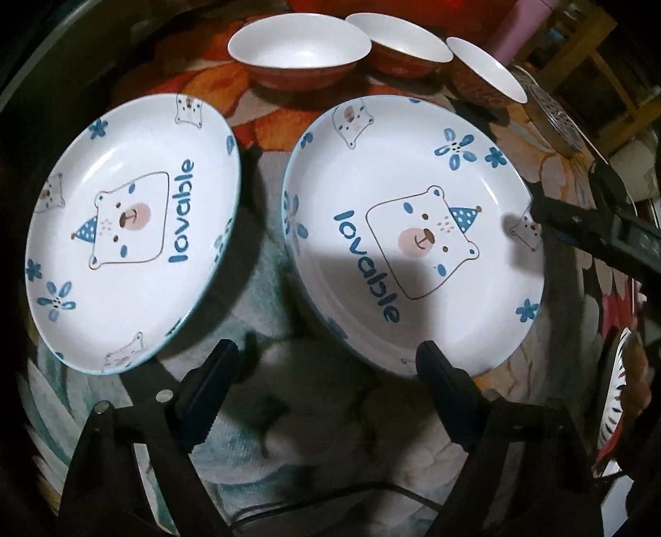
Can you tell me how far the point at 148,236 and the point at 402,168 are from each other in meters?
0.174

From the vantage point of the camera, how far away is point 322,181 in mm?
143

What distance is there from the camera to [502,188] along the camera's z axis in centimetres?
15.7

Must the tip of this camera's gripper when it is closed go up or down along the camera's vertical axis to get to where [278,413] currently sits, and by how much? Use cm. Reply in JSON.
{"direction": "down", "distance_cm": 4.5}

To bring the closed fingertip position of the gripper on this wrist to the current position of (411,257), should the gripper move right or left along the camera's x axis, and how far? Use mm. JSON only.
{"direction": "right", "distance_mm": 51}

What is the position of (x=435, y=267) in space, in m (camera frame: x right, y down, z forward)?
(0.067, -0.005, 0.152)

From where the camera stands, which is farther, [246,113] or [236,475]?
[246,113]

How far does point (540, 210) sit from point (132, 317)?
0.842 feet

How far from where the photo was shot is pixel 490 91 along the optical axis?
16.4 centimetres

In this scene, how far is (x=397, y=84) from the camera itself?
19.4 cm

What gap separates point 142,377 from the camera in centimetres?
11.9

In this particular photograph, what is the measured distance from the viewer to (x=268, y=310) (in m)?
0.140

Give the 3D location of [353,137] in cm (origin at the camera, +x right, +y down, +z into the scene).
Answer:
(1.6, -9.1, 15.1)

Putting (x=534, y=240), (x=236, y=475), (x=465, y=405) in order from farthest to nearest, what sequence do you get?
1. (x=534, y=240)
2. (x=236, y=475)
3. (x=465, y=405)

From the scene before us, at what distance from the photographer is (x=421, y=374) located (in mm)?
102

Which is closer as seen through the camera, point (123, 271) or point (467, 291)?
point (123, 271)

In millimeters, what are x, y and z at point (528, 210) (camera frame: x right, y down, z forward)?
(151, -49, 145)

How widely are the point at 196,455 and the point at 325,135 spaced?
21.4 cm

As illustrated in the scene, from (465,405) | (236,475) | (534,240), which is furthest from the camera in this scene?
(534,240)

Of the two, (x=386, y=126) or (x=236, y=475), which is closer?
(x=236, y=475)

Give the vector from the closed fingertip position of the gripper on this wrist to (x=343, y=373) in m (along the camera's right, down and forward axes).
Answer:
(0.009, 0.022, 0.010)

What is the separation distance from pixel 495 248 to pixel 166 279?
0.223 meters

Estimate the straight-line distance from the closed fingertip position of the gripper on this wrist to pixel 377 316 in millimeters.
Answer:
31

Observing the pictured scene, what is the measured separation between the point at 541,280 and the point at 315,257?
0.155 m

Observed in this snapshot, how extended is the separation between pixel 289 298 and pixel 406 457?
0.133 metres

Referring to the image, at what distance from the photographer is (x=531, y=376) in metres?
0.161

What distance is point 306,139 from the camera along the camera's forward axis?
0.399 ft
